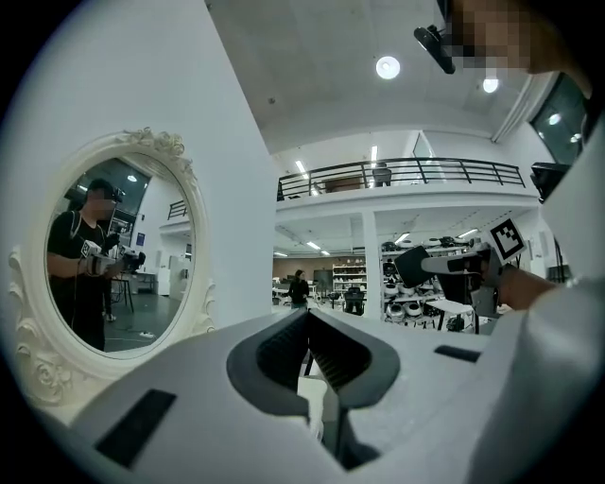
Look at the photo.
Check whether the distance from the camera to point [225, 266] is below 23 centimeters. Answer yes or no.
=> No.
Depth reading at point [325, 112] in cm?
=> 303
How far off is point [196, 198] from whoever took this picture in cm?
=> 42
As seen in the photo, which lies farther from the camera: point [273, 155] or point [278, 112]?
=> point [273, 155]
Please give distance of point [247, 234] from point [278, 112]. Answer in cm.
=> 429
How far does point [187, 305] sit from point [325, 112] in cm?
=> 458
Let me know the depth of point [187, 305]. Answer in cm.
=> 37
